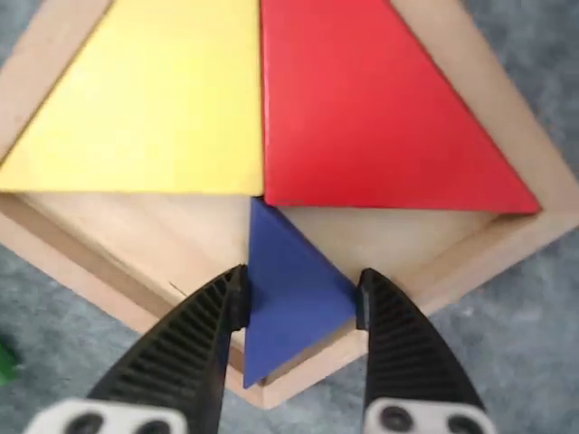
closer to camera (the dark-blue triangle near [289, 299] vs the yellow triangle near [155, 100])	The yellow triangle
the red triangle near [362, 108] distance from viewpoint	9.7 cm
the square wooden tray near [470, 262] distance to camera	11.7 cm
pixel [400, 126] camera range	9.9 cm
distance between the red triangle near [362, 108] and the dark-blue triangle near [289, 299]	5.7 cm
which nearer pixel [448, 193] or pixel [357, 260]	Pixel [448, 193]
pixel [434, 100] distance from lens	9.6 cm
